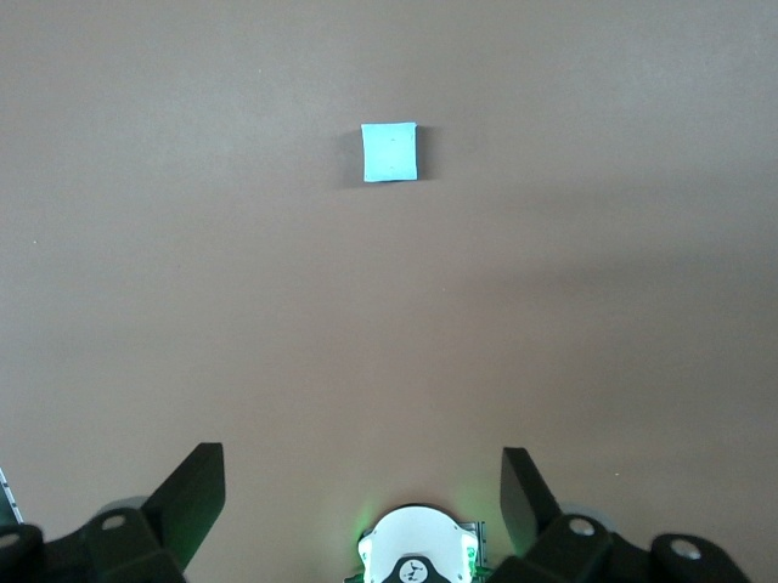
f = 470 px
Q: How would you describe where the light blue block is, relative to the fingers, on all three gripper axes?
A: Right by 7 mm, up by 199 mm and forward by 367 mm
